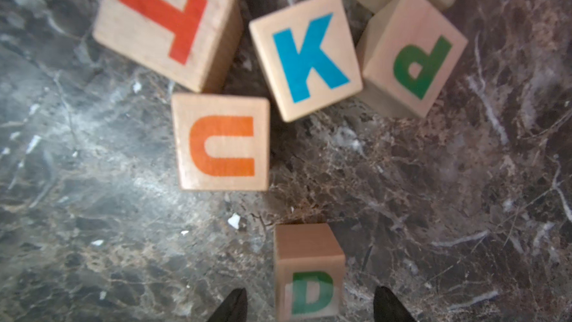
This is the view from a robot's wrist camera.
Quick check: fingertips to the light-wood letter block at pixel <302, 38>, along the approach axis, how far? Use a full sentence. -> Measured along the approach axis, the fingertips are short of the light-wood letter block at pixel <302, 38> by 0.6 inches.
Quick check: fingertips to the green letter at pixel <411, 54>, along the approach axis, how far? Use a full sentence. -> Measured along the approach axis, the fingertips are short of the green letter at pixel <411, 54> by 0.9 inches.
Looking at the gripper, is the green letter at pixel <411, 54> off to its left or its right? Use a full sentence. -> In this image, the green letter at pixel <411, 54> sits on the gripper's right.
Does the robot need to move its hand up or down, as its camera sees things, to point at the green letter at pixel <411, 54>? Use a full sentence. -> Seen from the hand camera, aiming at the green letter at pixel <411, 54> calls for a shift up.
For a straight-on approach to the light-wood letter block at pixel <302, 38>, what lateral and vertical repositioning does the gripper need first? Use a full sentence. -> The in-plane displacement between the gripper axis and the light-wood letter block at pixel <302, 38> amounts to 0.1 inches left and 3.7 inches up.
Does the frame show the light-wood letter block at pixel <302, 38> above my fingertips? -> Yes.
